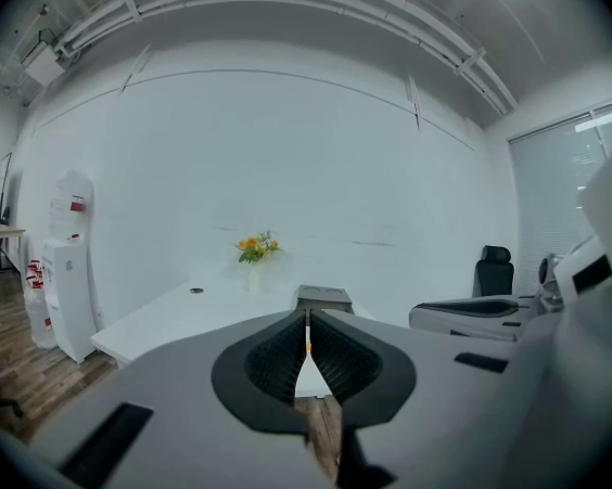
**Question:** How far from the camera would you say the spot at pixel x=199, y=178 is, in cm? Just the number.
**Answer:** 75.2

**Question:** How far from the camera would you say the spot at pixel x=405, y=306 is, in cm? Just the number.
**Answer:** 100.8

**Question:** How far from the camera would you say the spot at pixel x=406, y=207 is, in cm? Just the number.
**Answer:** 97.2

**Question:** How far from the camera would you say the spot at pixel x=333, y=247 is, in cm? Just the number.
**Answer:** 89.6

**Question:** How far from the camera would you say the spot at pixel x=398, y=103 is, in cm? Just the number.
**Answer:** 94.6

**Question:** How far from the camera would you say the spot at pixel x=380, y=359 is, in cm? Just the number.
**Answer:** 5.5

